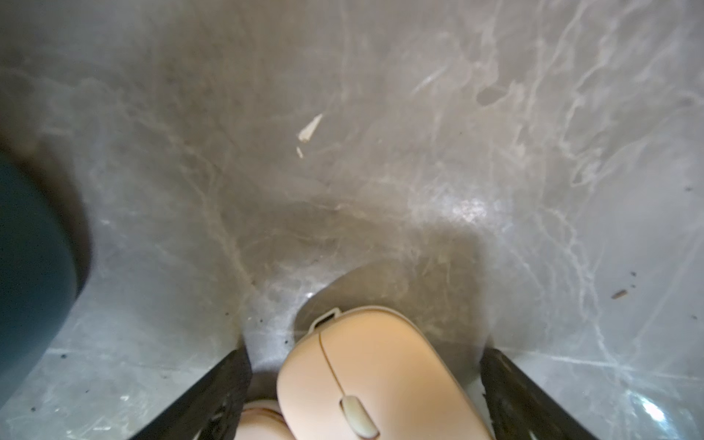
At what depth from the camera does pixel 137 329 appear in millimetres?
94

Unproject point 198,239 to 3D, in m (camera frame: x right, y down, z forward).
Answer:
(-0.050, 0.006, 0.082)

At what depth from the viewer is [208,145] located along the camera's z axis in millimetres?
72

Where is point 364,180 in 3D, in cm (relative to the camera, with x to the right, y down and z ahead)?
(0.4, -1.1, 7.4)

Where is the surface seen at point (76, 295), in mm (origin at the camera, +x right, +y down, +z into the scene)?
(-97, 25, 89)

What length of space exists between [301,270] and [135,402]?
0.315 feet

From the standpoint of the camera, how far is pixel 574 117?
0.067 meters

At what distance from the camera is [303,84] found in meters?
0.067

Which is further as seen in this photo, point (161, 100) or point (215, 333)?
point (215, 333)

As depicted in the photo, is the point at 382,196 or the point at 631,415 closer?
the point at 382,196

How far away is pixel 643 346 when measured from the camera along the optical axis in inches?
3.62

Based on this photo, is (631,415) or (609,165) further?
(631,415)

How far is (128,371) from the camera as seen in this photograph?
0.101 m

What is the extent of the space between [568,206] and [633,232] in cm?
2.5

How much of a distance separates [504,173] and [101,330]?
0.490 feet

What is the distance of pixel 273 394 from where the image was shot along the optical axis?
0.103 metres

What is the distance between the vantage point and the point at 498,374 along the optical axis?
3.32 inches

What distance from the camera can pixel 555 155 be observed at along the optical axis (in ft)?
0.232

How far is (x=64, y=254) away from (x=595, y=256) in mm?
167

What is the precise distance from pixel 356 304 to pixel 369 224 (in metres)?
0.029

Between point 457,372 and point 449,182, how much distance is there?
72mm
